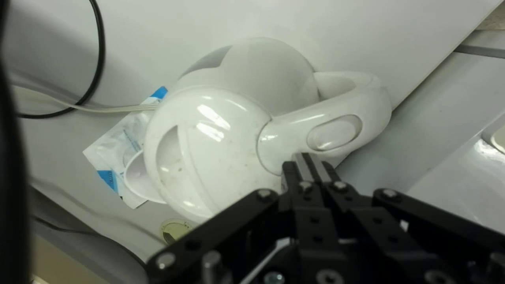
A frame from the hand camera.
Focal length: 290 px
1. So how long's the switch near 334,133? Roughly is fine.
4 cm
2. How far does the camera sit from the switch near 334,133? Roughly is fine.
18 cm
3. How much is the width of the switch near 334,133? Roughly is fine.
2 cm
